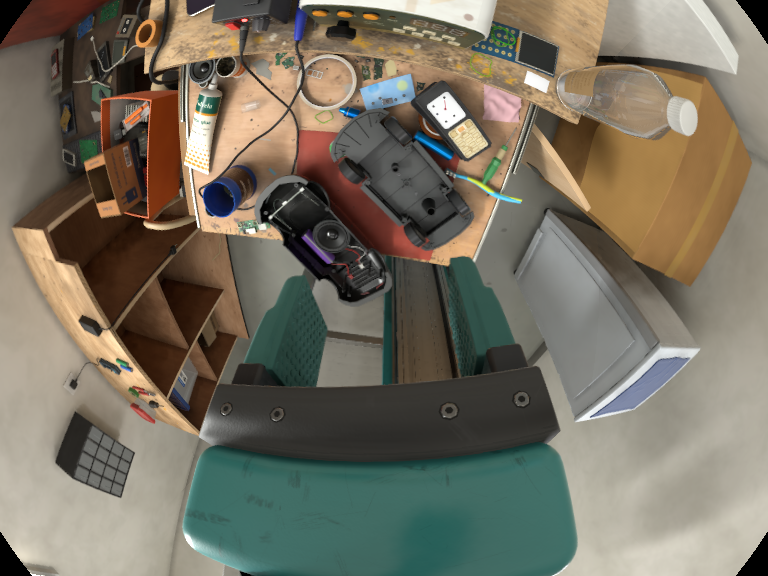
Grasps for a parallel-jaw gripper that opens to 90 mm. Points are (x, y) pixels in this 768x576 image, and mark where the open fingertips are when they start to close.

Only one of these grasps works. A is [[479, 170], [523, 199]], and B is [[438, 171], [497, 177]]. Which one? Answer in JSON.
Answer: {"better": "A", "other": "blocked"}

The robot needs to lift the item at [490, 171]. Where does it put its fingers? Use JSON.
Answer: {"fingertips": [[479, 196], [497, 176]]}

